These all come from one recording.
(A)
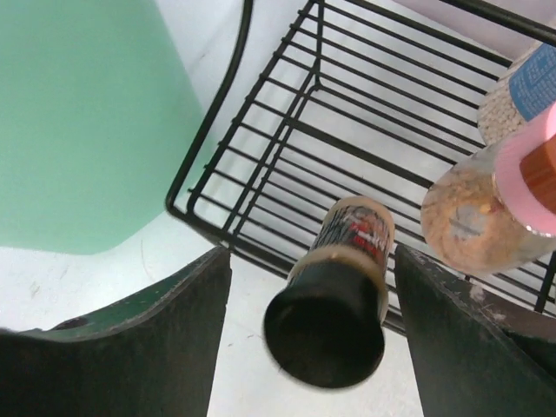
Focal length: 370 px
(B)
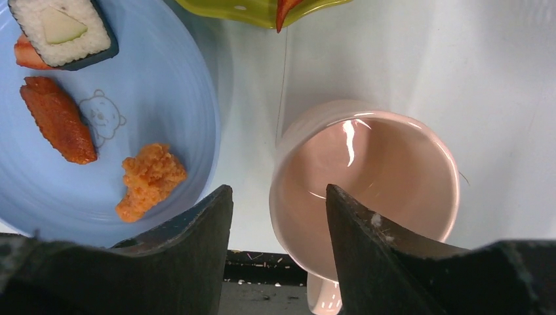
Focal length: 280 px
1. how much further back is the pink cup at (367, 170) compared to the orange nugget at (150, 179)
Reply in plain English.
I'd say 0.028m.
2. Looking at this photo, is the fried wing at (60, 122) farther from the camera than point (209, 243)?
Yes.
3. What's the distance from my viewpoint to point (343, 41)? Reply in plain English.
Point (343, 41) sits about 0.190m away.
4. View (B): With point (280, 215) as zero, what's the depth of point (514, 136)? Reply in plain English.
0.070m.
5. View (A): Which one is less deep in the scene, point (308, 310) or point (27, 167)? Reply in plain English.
I'd say point (308, 310).
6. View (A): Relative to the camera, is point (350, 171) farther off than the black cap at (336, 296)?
Yes.
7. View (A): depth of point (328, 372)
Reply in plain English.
It's 0.120m away.
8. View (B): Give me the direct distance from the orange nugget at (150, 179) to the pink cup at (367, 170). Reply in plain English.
Close to 0.152m.
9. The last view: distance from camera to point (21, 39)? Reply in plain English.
0.181m or so.
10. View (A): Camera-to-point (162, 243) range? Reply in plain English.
Point (162, 243) sits about 0.369m away.
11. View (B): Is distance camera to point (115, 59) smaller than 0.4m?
Yes.
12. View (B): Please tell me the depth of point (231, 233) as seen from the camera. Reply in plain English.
About 0.234m from the camera.
